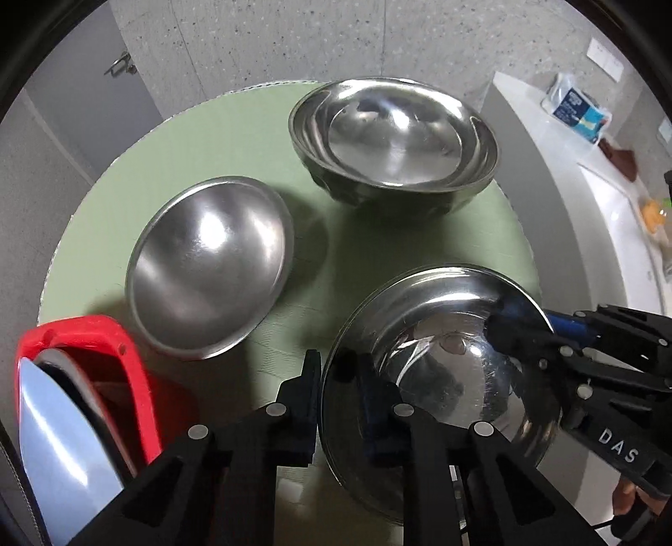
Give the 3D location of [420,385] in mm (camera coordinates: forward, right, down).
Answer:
(135, 47, 53)

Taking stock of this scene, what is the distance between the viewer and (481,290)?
0.421 feet

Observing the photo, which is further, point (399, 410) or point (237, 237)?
point (237, 237)

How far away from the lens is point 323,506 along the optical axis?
113 millimetres

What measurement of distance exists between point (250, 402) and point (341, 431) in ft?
0.192

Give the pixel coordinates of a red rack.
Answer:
(105,361)

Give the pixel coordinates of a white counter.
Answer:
(597, 202)

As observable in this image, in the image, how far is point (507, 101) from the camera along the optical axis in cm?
50.6

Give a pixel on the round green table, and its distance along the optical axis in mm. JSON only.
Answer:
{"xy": [210, 139], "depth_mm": 282}

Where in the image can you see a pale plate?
(59, 441)

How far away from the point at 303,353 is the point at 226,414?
2.50 inches

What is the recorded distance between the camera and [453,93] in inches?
27.02

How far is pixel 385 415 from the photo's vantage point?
79mm

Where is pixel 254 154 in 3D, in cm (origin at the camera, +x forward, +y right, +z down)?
(25.6, -9.3, -15.4)

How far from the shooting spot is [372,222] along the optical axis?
0.196 meters

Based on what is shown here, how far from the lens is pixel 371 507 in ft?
0.294

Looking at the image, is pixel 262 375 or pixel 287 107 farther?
pixel 287 107

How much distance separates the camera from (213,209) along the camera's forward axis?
0.566 ft

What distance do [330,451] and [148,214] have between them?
0.957 feet
